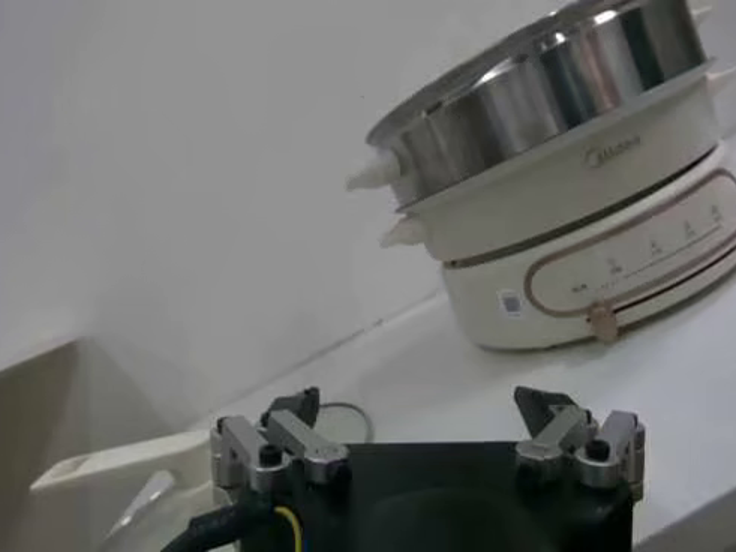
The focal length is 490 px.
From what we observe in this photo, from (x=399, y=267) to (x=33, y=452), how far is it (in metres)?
0.66

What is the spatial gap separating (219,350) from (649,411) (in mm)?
664

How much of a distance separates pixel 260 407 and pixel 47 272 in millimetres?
392

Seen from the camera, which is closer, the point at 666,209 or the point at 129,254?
the point at 666,209

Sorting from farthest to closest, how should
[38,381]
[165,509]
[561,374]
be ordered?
1. [38,381]
2. [165,509]
3. [561,374]

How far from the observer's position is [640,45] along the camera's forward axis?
0.31 metres

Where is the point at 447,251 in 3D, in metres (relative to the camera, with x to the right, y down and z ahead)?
(0.068, -0.021, 0.420)

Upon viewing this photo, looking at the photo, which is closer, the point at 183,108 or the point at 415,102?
the point at 415,102

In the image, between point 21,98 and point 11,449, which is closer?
point 21,98

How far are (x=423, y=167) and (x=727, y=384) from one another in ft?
0.81

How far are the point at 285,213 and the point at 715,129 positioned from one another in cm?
56.5

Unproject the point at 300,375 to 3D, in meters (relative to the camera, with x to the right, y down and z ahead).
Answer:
(-0.100, 0.148, 0.737)

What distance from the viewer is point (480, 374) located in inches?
16.78

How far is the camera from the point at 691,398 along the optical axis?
25.6cm

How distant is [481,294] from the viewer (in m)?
0.41

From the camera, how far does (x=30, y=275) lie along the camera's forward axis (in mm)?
764

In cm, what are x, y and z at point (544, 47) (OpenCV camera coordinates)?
(11.4, -14.7, 31.2)

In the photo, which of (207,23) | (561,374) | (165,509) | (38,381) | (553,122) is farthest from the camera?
(38,381)

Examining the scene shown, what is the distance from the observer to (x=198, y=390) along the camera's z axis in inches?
31.75

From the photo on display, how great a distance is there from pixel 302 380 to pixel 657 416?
1.731 feet

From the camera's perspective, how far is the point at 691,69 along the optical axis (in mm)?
327

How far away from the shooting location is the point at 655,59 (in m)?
0.32

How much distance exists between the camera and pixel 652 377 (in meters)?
0.29
